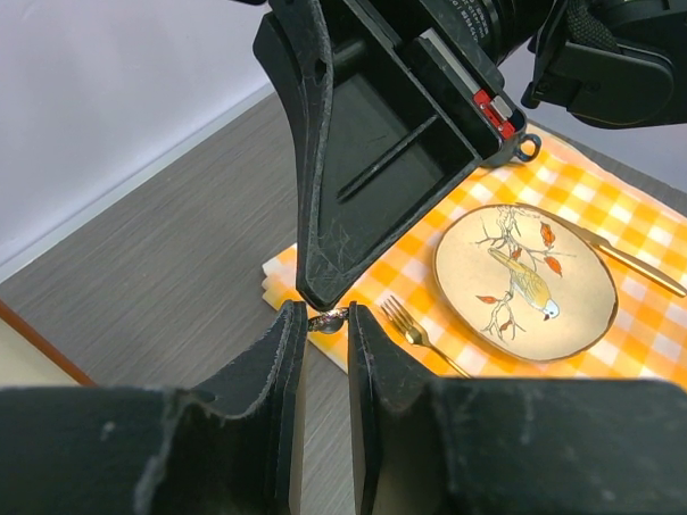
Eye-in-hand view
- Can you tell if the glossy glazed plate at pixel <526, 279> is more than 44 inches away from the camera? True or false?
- False.
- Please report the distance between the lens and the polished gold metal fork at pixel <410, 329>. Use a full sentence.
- The z-distance from the camera to the polished gold metal fork at pixel <410, 329> is 18.6 inches.
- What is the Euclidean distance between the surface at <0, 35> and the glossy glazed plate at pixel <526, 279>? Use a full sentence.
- The distance of the surface at <0, 35> from the glossy glazed plate at pixel <526, 279> is about 22.4 inches.
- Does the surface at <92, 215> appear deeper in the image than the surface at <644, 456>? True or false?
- True.
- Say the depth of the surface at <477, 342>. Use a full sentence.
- The surface at <477, 342> has a depth from the camera of 18.4 inches.
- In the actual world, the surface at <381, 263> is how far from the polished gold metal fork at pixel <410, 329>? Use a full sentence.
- The surface at <381, 263> and the polished gold metal fork at pixel <410, 329> sit about 3.4 inches from each other.
